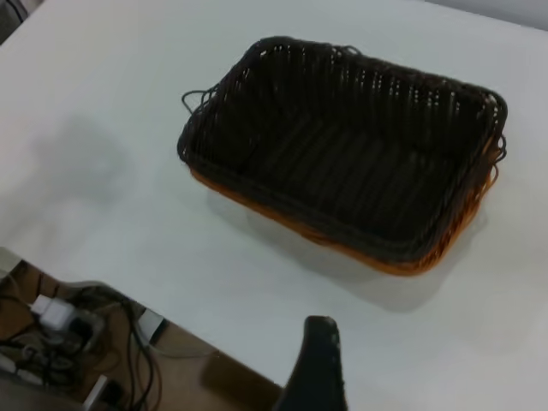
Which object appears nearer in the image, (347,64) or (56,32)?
(347,64)

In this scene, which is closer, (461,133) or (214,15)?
(461,133)

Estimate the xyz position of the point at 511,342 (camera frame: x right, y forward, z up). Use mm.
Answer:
(241, 524, -131)

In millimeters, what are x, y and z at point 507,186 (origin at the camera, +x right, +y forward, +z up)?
(274, 606, 28)

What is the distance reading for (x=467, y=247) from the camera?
0.579 meters

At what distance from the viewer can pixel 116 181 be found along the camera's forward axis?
2.357 ft

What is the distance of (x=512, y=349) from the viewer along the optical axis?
520 mm

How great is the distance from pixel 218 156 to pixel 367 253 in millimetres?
247

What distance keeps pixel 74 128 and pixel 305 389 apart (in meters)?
0.766

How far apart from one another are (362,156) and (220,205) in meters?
0.191

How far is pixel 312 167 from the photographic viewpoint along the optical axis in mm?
661

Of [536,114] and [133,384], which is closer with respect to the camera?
[536,114]

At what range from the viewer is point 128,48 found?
843 millimetres

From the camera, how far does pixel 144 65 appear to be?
0.818 metres

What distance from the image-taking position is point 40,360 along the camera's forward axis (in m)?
1.389

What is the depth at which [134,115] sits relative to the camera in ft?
2.531

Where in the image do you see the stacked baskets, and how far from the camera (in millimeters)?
[343, 145], 668 millimeters

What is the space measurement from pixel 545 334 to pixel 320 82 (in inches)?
14.78
